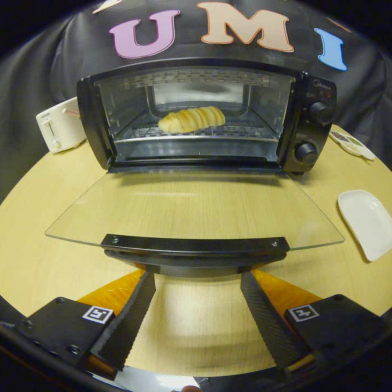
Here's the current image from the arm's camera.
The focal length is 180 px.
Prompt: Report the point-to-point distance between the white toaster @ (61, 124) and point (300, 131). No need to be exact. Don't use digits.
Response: Fifty-one centimetres

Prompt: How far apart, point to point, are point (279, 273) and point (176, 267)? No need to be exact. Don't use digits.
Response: Twelve centimetres

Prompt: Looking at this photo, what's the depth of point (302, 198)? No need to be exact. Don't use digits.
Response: Twenty-four centimetres

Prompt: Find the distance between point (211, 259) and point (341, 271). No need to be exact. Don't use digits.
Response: Eighteen centimetres

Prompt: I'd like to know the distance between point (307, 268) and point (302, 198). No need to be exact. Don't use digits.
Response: Thirteen centimetres

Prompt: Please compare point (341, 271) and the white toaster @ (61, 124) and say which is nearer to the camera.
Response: Point (341, 271)

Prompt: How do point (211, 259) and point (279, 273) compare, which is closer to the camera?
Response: Point (211, 259)

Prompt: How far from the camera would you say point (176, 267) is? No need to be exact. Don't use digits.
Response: Twelve centimetres

